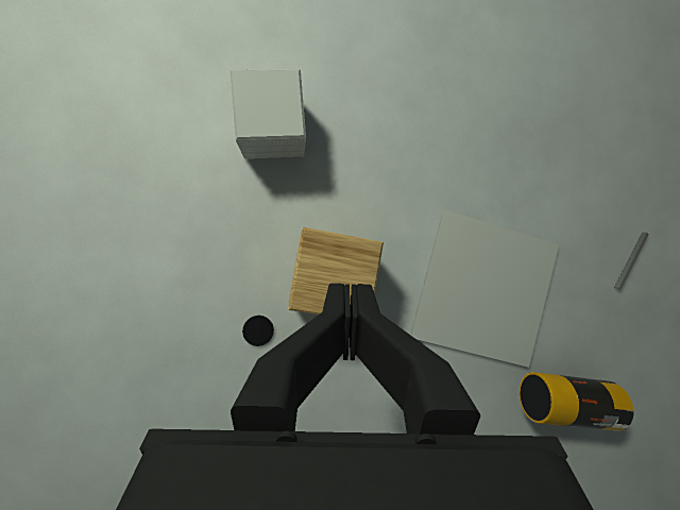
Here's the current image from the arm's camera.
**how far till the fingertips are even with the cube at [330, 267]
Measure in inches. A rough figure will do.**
Approx. 2 in

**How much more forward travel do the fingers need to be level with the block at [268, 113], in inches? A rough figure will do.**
Approx. 4 in

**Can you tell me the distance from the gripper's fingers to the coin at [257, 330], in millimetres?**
Approx. 106 mm

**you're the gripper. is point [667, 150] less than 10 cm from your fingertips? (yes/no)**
No

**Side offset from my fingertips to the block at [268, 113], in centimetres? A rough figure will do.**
Left 4 cm

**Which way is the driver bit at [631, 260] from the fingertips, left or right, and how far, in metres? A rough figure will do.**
Right 0.22 m

